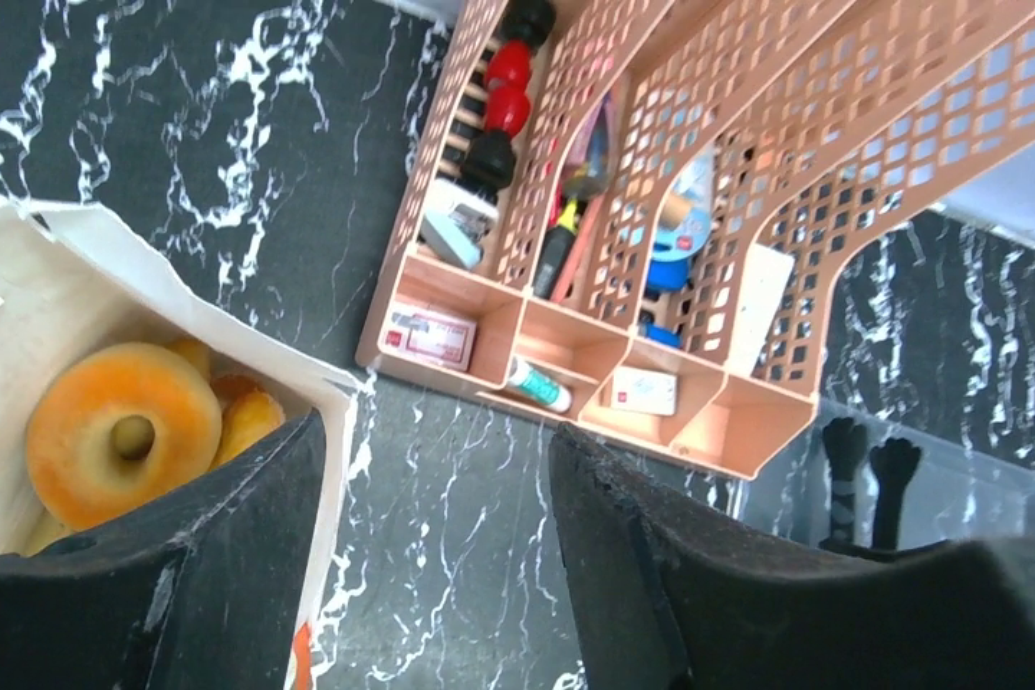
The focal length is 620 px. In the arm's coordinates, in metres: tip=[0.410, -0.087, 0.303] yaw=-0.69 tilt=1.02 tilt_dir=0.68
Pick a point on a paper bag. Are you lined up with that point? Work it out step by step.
Paper bag: at (15, 293)
Spot straight below the gripper: (311, 424)
Error right in the image ≈ -0.120 m
Error up in the image ≈ 0.045 m
Image right, in the arm's axes = (cos(yaw), sin(yaw)) = (cos(-0.69), sin(-0.69)) = (0.771, -0.637)
Image up, in the arm's axes = (-sin(yaw), cos(yaw)) = (0.637, 0.771)
Move = error right · image right + error up · image up = -0.120 · (0.771, -0.637) + 0.045 · (0.637, 0.771) = (-0.064, 0.111) m
Target = tip + move = (0.410, -0.087) + (-0.064, 0.111) = (0.346, 0.024) m
Length of the move = √((-0.064)² + 0.111²) = 0.128 m
Lined up (within 0.02 m)? 0.128 ≥ 0.02, so no
